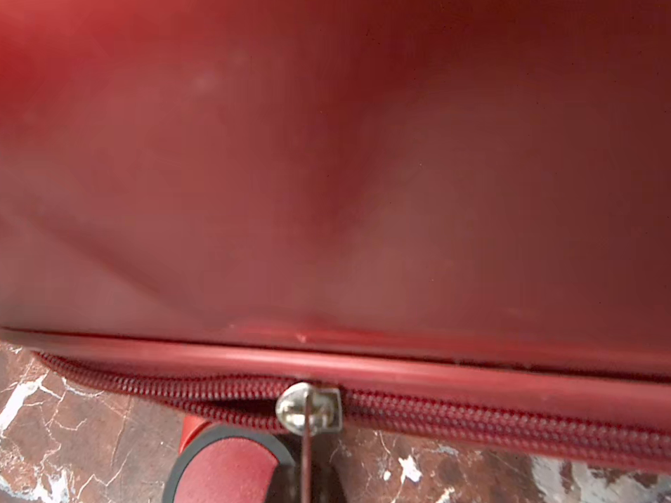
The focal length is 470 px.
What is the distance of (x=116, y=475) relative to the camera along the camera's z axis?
0.242 metres

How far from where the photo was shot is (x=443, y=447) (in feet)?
0.716

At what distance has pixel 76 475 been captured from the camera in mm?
246

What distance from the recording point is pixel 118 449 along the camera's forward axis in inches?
9.69

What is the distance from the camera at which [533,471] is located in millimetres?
210

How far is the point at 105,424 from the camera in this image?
25.3 centimetres

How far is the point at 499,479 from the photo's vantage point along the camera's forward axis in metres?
0.211

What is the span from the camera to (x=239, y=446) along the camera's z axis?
23.5 centimetres

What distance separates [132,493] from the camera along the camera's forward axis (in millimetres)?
237
